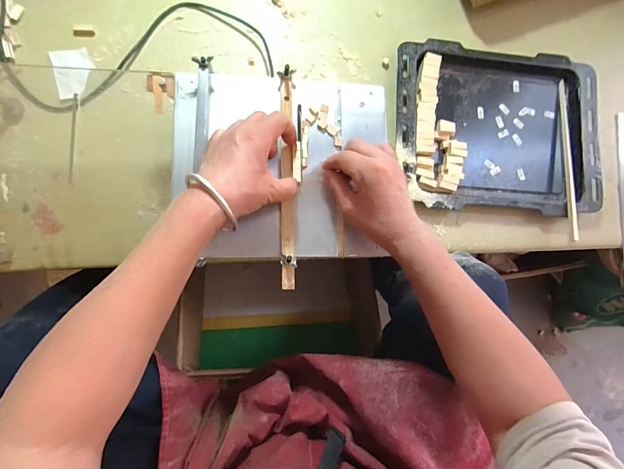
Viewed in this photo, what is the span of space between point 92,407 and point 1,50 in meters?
0.510

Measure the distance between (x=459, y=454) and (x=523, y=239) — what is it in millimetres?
340

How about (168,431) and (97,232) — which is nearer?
(168,431)

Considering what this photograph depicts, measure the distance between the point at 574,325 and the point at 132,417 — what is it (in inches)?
55.40

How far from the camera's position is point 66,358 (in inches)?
8.92

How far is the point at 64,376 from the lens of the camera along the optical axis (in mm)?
220

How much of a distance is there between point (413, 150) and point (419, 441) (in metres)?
0.394

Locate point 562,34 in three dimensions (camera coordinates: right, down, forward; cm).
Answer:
(44.9, -35.8, 56.0)

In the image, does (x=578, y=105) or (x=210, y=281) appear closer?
(x=578, y=105)

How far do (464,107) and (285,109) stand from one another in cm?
32.4

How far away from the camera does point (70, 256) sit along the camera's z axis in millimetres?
428

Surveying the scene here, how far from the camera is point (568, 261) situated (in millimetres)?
1055

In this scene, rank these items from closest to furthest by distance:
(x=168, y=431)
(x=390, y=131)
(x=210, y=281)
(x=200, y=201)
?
(x=200, y=201) < (x=168, y=431) < (x=390, y=131) < (x=210, y=281)

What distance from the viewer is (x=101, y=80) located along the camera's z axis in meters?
0.453

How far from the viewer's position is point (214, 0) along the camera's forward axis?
490 mm

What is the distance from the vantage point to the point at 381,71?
0.512 m

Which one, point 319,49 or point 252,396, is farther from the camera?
point 319,49

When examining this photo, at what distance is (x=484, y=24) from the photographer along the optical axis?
0.546 meters

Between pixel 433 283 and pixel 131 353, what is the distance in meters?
0.277

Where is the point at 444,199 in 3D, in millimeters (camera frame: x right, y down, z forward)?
(205, -54, 482)

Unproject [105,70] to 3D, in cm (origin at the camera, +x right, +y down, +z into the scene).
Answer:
(-30.1, -23.8, 45.6)

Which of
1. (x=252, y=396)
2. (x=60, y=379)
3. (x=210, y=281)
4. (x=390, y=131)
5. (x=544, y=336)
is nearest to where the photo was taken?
(x=60, y=379)

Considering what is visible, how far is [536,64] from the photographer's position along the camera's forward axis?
54.1 cm
